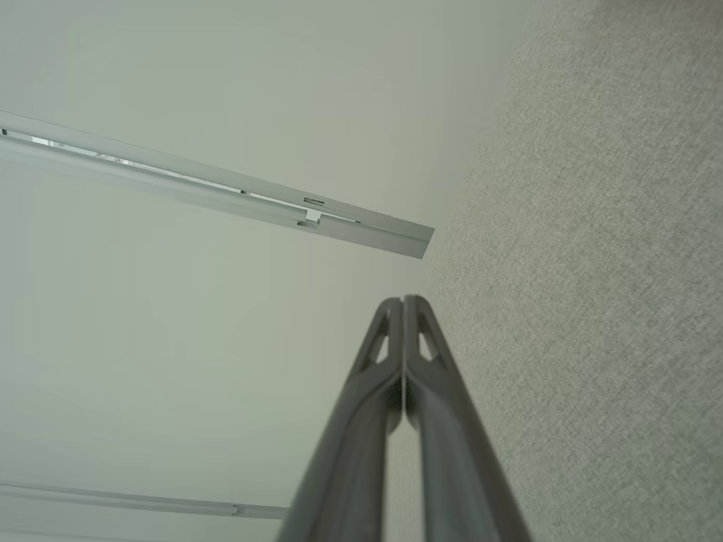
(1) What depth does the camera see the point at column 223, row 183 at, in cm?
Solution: 75.3 centimetres
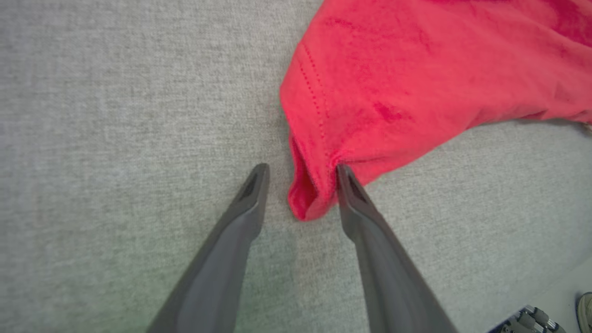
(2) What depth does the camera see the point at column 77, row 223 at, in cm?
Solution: 7.6 centimetres
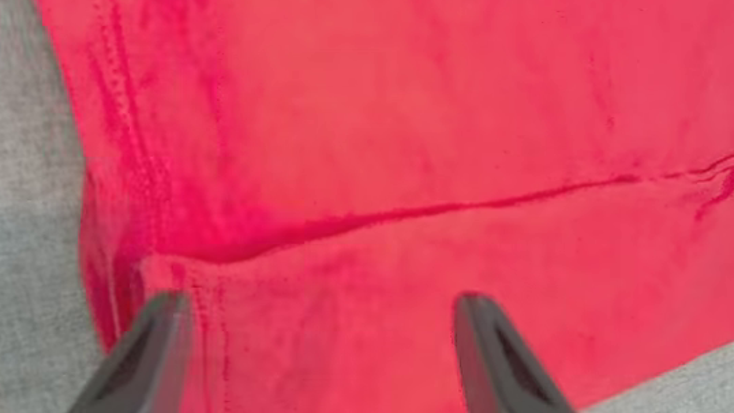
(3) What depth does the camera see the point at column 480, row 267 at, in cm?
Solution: 21.4 centimetres
